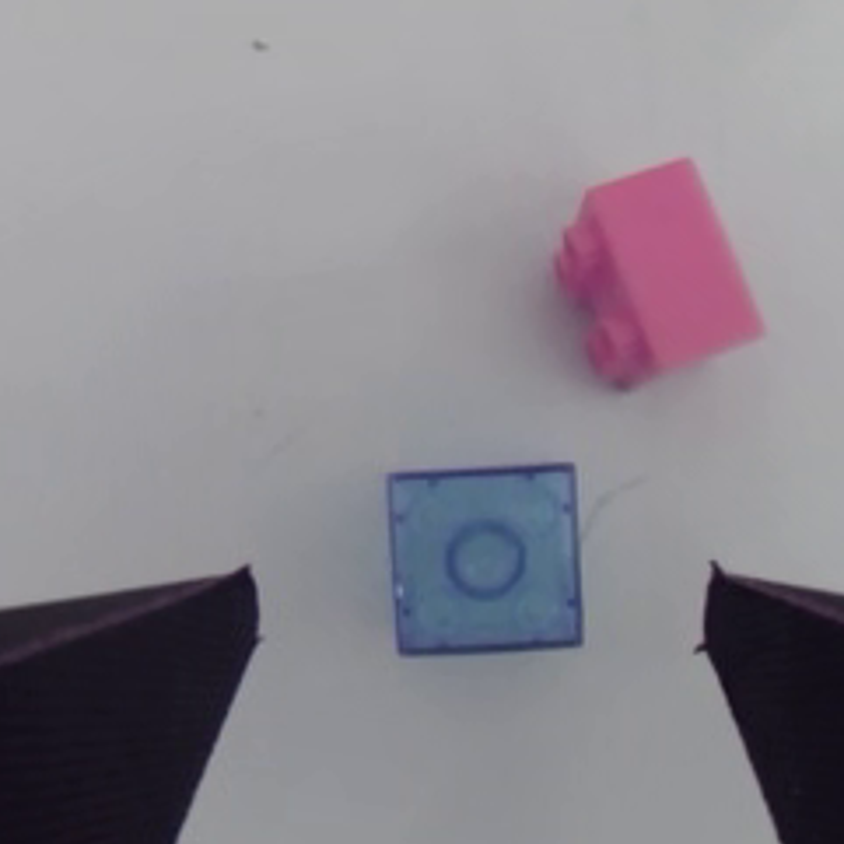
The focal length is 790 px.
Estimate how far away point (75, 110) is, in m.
0.157
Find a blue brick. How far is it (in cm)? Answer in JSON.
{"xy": [485, 558], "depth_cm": 12.6}
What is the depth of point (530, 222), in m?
0.153
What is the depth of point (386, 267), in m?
0.152
